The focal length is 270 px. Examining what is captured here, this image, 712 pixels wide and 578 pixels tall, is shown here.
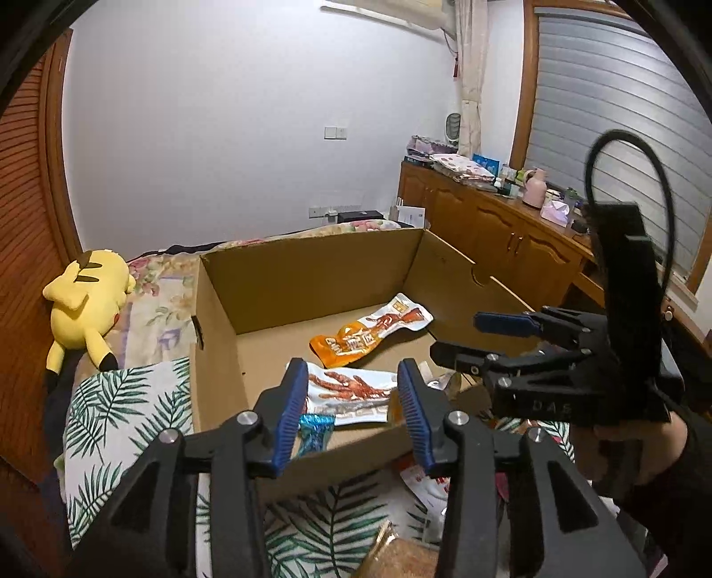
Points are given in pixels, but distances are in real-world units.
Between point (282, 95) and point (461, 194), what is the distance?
4.350 feet

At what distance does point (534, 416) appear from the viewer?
102 mm

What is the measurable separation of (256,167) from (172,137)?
0.628 meters

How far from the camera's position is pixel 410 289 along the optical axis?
41.6cm

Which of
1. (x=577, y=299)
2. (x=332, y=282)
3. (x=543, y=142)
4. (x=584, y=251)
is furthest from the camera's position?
(x=543, y=142)

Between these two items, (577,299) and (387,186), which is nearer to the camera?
(577,299)

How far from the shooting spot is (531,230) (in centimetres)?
117.7

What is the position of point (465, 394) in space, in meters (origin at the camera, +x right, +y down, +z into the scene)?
(0.075, 0.067, 0.165)

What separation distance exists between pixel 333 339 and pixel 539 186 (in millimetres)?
1584

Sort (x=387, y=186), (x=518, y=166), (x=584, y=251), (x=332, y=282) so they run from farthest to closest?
1. (x=387, y=186)
2. (x=518, y=166)
3. (x=584, y=251)
4. (x=332, y=282)

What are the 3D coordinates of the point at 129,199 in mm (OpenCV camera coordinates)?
(-1477, -631, 1262)

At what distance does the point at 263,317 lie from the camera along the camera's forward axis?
0.346 metres

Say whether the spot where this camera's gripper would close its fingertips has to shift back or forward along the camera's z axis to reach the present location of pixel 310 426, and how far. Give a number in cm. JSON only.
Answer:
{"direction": "forward", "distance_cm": 10.2}

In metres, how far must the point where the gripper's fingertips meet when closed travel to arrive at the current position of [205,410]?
0.099

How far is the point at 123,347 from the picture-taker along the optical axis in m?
0.554

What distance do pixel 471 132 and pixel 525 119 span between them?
0.436 meters

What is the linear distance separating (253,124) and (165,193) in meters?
0.730

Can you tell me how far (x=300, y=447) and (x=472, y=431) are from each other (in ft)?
0.687

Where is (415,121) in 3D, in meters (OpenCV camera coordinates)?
(0.494, -1.405, 1.847)

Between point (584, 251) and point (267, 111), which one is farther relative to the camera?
point (267, 111)

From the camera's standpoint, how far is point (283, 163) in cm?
166.4

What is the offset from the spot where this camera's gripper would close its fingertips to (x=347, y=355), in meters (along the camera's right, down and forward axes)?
(-0.008, 0.036, 0.189)

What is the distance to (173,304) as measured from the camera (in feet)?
2.513

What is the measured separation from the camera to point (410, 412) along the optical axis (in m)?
0.093

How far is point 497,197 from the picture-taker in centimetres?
138.4

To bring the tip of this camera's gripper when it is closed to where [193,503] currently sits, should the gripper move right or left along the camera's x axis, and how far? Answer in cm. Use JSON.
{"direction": "left", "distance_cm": 4.8}

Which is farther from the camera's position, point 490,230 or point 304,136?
point 304,136
